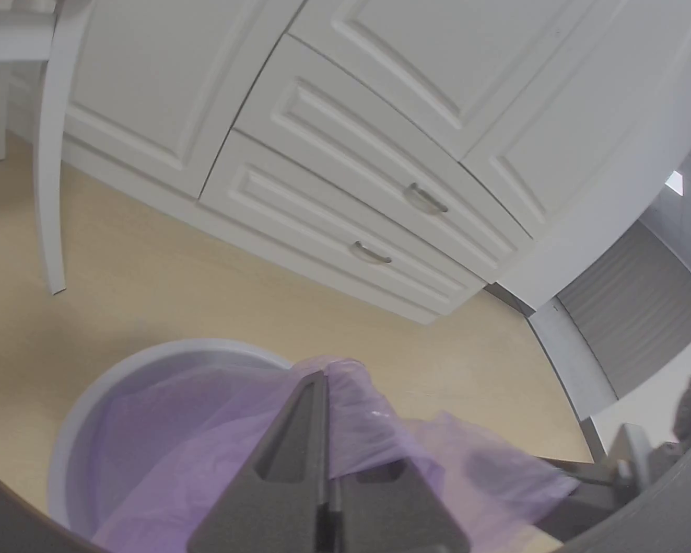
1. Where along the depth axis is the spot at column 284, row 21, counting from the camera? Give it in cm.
28.7 centimetres
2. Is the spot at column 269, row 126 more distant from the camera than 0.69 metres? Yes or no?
no
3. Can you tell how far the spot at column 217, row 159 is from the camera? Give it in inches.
17.2 inches
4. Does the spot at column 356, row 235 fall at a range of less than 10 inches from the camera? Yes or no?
no
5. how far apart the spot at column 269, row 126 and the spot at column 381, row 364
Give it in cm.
58.4 centimetres
